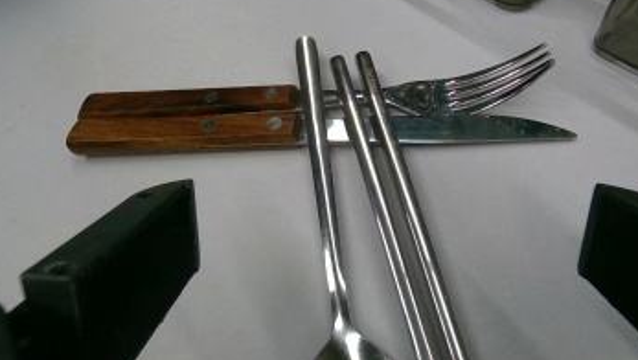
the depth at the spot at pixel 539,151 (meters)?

Roughly 0.146m

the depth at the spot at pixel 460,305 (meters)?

Roughly 0.119m

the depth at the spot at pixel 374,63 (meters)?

Roughly 0.186m

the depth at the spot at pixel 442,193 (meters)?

Roughly 0.142m

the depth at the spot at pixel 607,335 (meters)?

Roughly 0.108m

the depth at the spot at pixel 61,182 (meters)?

Roughly 0.172m

